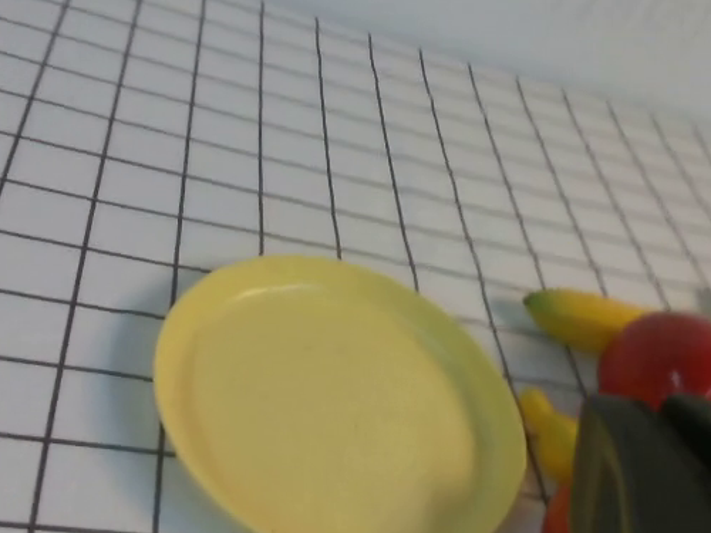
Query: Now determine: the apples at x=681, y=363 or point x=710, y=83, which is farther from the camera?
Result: I'd go with point x=710, y=83.
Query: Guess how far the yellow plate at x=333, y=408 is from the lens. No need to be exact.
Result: Around 42 cm.
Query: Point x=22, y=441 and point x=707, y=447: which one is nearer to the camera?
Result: Should be point x=707, y=447.
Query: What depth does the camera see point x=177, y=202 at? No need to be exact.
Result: Roughly 49 cm from the viewpoint.
